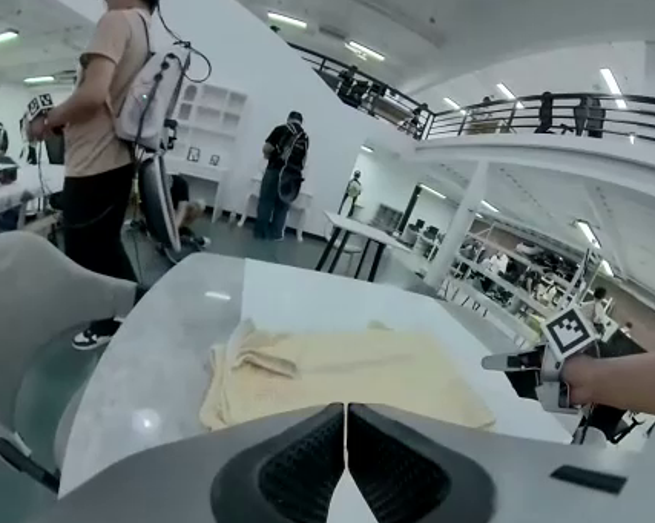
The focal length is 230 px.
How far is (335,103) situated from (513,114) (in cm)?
301.7

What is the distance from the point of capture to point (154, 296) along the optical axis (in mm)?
380

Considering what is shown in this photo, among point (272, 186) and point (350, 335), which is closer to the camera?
point (350, 335)

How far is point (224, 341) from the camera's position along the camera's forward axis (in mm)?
346

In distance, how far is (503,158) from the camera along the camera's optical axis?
9.626ft

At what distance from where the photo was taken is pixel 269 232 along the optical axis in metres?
3.36

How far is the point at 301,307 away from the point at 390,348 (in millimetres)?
215

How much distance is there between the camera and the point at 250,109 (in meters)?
3.18

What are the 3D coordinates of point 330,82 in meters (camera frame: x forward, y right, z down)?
(4.903, 0.013, -4.281)

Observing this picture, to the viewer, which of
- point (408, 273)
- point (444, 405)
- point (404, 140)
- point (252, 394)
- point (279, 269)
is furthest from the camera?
point (404, 140)

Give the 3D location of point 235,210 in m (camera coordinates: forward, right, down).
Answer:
(3.649, -1.480, -0.832)

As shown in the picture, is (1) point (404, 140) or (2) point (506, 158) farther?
(1) point (404, 140)

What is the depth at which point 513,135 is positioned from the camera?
269.6cm

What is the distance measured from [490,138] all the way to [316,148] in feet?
9.36

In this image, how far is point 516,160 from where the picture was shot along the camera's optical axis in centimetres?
270.2

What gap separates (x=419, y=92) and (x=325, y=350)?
8911 mm

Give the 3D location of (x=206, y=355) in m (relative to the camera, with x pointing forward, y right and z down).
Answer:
(0.307, -0.181, 0.134)

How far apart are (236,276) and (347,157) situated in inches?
150.41

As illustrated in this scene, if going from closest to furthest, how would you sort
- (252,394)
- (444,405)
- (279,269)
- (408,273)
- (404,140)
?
(252,394)
(444,405)
(279,269)
(408,273)
(404,140)

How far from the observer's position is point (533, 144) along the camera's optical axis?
7.775 feet

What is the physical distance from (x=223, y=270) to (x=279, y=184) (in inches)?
106.59

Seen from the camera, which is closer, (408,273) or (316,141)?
(316,141)

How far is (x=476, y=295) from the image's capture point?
3.20m
